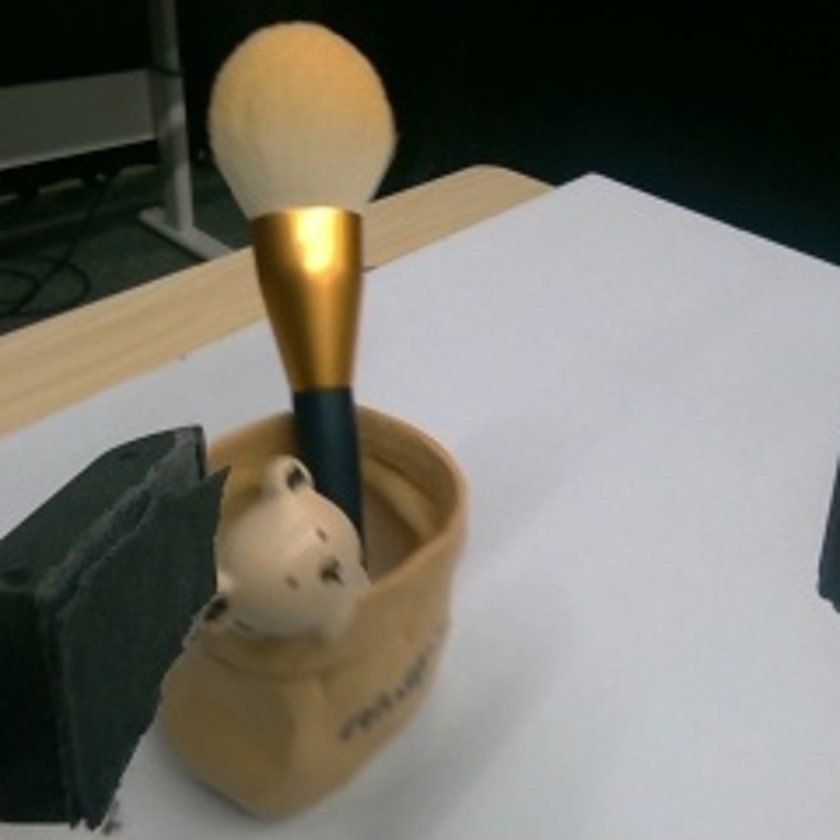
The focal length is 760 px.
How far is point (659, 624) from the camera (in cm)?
26.7
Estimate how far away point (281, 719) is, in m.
0.174
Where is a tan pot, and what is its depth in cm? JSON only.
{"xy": [285, 708], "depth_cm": 17.1}
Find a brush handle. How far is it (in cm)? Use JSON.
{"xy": [323, 411], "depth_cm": 19.8}
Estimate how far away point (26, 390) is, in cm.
35.4
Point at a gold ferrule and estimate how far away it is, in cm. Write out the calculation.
Location: (306, 236)
Edges: (304, 208), (319, 385)
Span in pixels = √((319 − 304)² + (385 − 208)²) = 178 px
Physical span ≈ 4.6 cm
Depth = focal length × physical span / span in pixels = 760 × 4.6 / 178 = 19.6 cm
